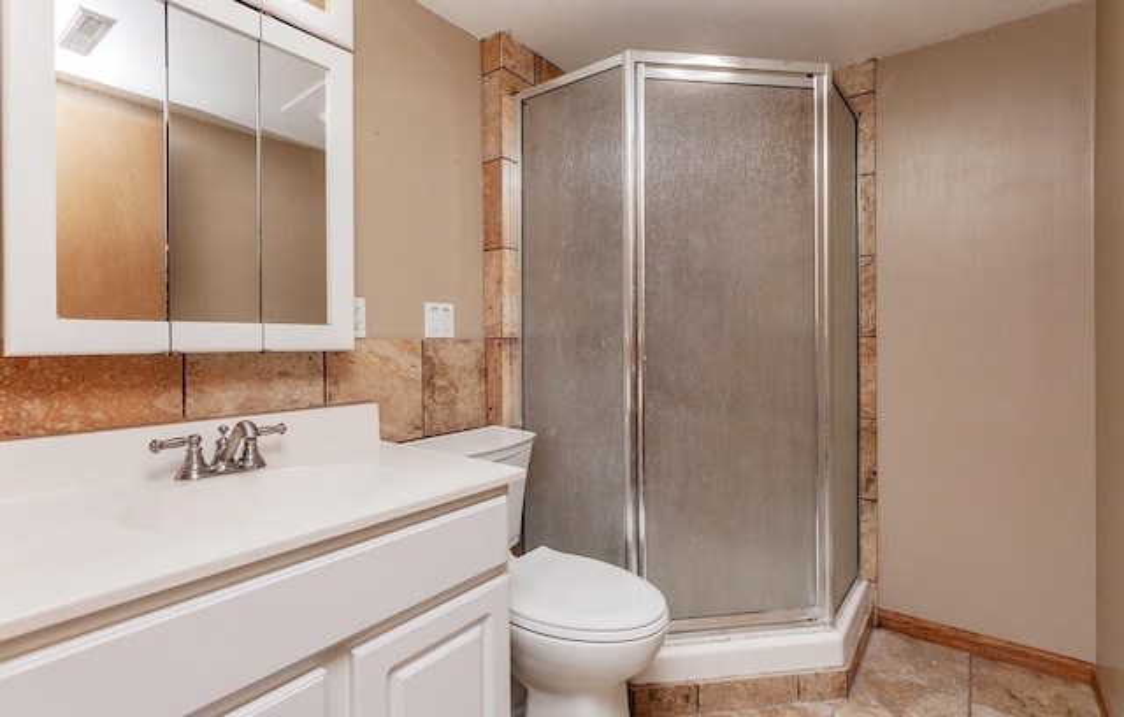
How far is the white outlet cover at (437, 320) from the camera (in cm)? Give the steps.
Opposite edges: (439, 302), (439, 338)
Real span ≈ 12.3 cm
Apparent span = 338 - 302 = 36 px
Focal length ≈ 540 px
Distance from the camera = focal length · real span / apparent span = 540 · 12.3 / 36 = 184.5 cm
